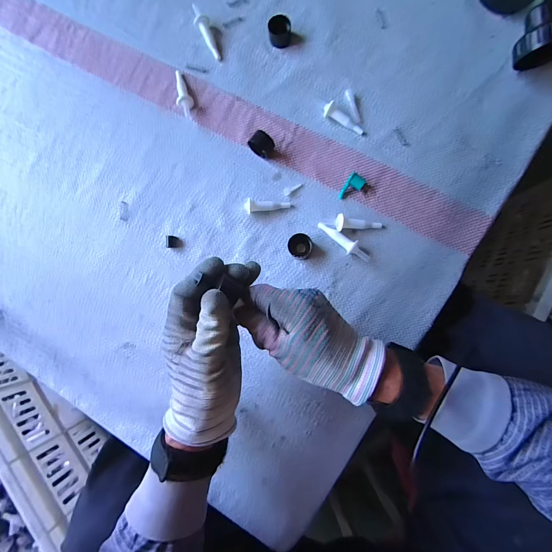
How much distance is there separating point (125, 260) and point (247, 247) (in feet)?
0.560

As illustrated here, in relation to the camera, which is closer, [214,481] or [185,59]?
[214,481]

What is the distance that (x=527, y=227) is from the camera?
24.51 inches

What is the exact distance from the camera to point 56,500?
1.450ft

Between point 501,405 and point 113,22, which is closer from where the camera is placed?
point 501,405

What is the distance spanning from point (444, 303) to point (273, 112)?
0.336m

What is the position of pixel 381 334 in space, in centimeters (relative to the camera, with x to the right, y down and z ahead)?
(13.2, 7.3, 36.1)

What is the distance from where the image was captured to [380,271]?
36.6 cm

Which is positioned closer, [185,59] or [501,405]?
[501,405]

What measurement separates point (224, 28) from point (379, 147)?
27.5cm

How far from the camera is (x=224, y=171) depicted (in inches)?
15.54

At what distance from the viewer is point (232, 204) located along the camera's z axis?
390 millimetres

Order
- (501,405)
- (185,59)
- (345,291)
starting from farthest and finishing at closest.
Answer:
(185,59), (345,291), (501,405)

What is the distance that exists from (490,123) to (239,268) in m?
0.378

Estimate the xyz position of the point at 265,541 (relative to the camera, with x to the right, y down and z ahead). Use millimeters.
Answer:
(-12, 327, 356)

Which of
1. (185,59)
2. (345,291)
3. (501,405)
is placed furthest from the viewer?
(185,59)

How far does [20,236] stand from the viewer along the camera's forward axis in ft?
1.353

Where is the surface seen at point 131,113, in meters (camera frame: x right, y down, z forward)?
(-0.205, -0.232, 0.411)

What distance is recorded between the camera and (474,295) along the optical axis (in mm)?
367

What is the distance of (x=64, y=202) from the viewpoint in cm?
41.0

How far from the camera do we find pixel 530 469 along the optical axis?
22.0cm

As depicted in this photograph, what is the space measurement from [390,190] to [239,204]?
7.79 inches

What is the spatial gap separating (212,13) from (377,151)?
11.99 inches
